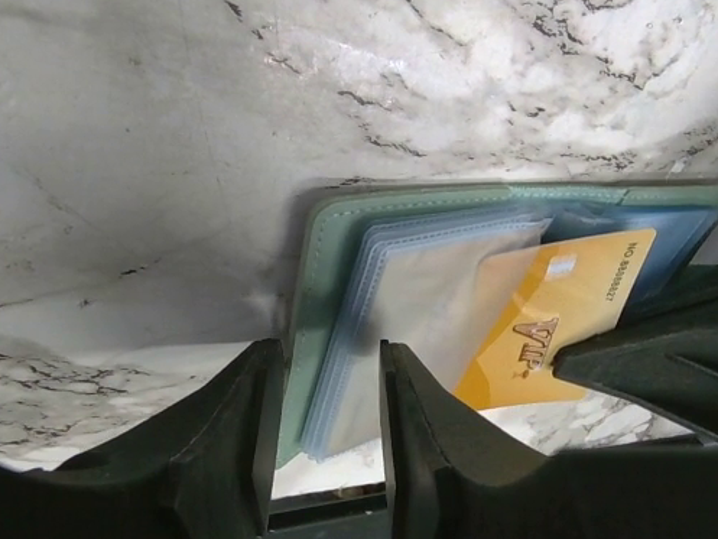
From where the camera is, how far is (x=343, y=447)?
0.623 ft

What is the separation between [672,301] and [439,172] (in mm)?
100

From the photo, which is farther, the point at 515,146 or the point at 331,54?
the point at 515,146

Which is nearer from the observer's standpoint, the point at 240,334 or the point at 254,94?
the point at 254,94

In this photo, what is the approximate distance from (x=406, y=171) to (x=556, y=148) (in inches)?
1.81

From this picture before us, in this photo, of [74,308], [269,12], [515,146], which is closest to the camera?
[269,12]

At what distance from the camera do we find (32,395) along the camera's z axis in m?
0.137

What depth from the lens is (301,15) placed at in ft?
0.335

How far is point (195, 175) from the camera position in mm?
115

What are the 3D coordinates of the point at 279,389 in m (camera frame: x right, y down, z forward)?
(-0.020, 0.029, 0.138)

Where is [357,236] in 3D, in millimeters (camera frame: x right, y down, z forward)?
(0, -8, 137)

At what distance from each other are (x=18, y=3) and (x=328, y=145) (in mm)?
60

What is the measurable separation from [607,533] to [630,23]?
0.449 ft

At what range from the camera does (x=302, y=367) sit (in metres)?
0.162

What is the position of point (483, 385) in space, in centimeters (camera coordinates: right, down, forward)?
(4.4, 4.1, 19.8)

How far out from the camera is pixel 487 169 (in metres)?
0.148

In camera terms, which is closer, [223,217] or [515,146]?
[223,217]

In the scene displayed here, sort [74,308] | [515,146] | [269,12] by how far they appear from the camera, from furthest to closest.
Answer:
1. [515,146]
2. [74,308]
3. [269,12]

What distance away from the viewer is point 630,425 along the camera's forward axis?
358 millimetres

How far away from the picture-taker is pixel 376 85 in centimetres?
11.8

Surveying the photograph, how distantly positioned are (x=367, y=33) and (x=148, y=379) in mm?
102

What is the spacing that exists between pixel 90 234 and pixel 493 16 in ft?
0.309

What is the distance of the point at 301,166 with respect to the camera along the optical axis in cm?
12.4
